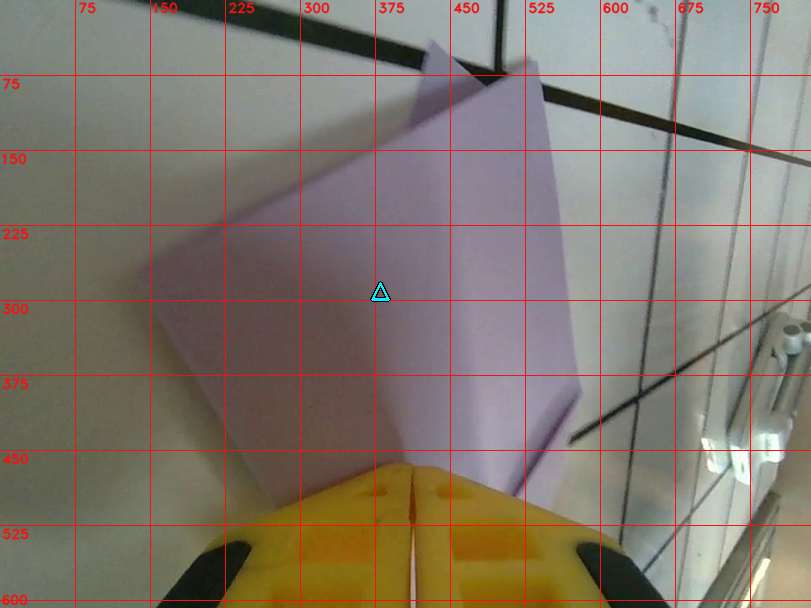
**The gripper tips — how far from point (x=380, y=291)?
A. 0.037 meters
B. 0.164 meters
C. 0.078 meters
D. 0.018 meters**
A

